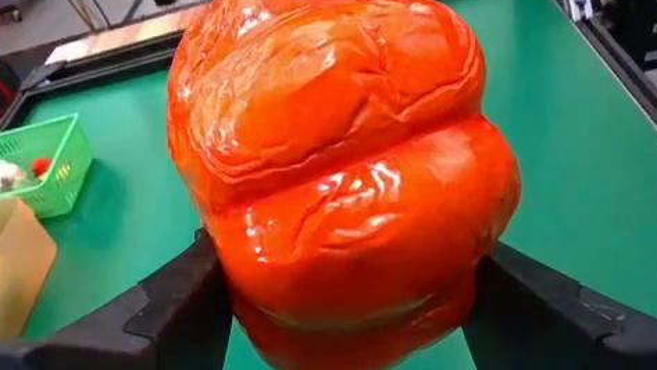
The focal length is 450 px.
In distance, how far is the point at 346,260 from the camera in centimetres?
6.9

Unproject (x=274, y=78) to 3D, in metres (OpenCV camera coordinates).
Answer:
(-0.009, -0.017, 0.070)

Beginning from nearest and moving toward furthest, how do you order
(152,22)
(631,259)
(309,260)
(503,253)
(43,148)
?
(309,260) → (503,253) → (631,259) → (43,148) → (152,22)

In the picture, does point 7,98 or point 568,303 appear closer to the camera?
point 568,303

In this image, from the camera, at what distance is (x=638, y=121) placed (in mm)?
372

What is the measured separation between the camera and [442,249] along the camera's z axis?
7.2 cm

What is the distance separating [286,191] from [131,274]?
1.220ft

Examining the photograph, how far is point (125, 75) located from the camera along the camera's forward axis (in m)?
0.63

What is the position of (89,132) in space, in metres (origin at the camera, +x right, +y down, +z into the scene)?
(-0.310, -0.067, 0.562)

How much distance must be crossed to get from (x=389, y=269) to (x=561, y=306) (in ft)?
0.09

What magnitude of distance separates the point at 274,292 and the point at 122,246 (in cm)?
39.6

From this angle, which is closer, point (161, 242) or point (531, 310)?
point (531, 310)

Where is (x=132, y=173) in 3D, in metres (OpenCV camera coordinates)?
(-0.218, -0.013, 0.487)

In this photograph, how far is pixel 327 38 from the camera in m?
0.07

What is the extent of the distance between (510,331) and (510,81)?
0.40m

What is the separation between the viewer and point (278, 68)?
7.1 cm

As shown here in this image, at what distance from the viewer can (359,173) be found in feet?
0.24

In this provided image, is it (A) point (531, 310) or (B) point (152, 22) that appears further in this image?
(B) point (152, 22)

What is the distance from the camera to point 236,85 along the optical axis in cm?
7.4

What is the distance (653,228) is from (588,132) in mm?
96

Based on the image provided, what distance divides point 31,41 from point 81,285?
3.31 metres

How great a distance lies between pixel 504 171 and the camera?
77 millimetres

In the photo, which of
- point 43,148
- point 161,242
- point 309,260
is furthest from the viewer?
point 43,148
